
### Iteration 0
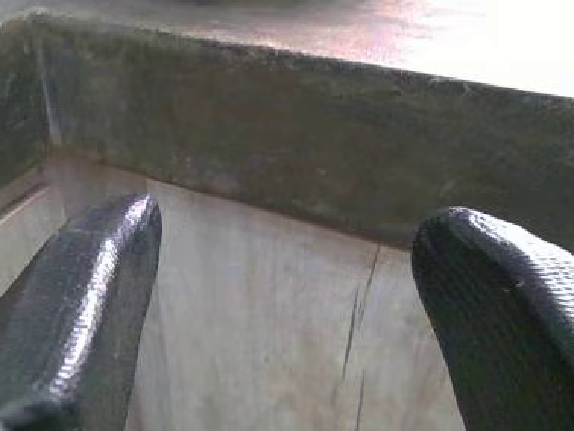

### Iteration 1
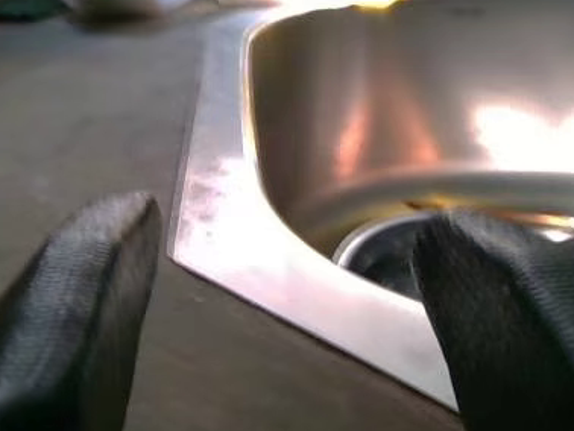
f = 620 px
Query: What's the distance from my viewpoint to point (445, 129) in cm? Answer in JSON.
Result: {"estimate_cm": 60.7}
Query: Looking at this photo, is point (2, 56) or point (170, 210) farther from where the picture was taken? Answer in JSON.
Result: {"estimate": "point (2, 56)"}
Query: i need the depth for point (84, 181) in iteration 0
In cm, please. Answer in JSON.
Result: {"estimate_cm": 33.1}
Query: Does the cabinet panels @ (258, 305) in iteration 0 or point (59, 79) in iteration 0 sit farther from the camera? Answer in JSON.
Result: {"estimate": "cabinet panels @ (258, 305) in iteration 0"}
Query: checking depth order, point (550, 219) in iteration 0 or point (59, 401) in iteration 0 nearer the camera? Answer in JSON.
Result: {"estimate": "point (59, 401) in iteration 0"}
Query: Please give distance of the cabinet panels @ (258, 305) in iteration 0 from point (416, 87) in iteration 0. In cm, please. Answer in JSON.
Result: {"estimate_cm": 18.1}
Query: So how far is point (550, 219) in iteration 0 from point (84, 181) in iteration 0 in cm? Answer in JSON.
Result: {"estimate_cm": 23.0}
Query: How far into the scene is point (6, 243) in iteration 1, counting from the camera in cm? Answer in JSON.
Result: {"estimate_cm": 19.2}
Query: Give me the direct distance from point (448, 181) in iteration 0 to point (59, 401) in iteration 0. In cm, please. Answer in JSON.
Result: {"estimate_cm": 19.9}
